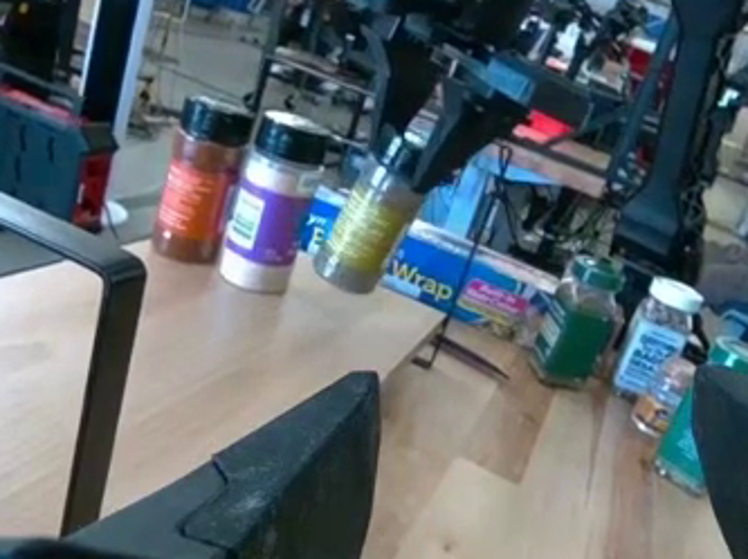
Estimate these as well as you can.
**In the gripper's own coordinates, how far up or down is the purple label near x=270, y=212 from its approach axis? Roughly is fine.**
down by 0.06 m

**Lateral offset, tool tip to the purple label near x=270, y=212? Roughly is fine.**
left by 0.13 m

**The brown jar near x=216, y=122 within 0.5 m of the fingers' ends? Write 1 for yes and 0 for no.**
1

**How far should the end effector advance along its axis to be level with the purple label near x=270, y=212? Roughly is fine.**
0.34 m

